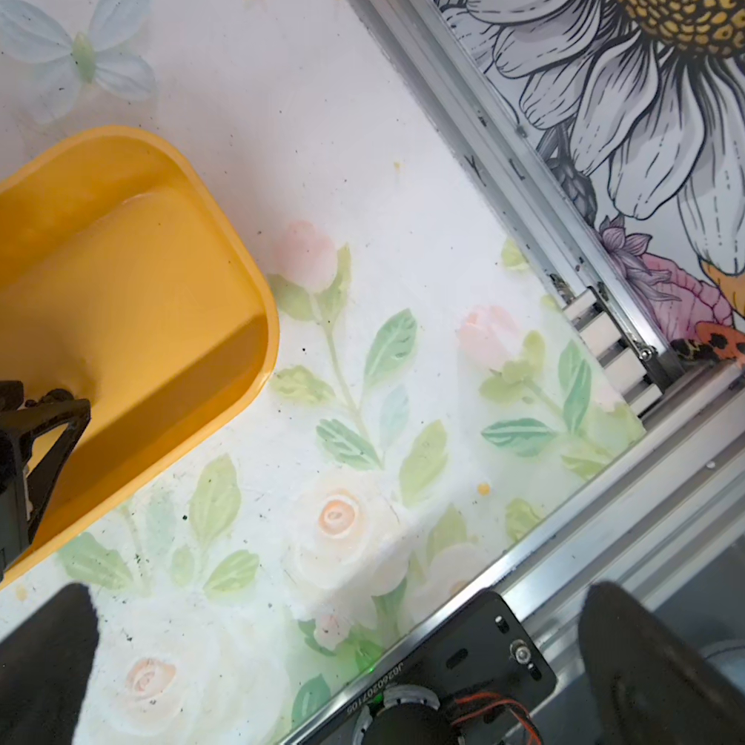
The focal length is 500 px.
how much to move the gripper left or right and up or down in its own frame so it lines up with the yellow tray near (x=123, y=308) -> left: 13.6cm, down: 4.9cm
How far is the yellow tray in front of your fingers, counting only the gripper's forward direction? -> around 23.3cm
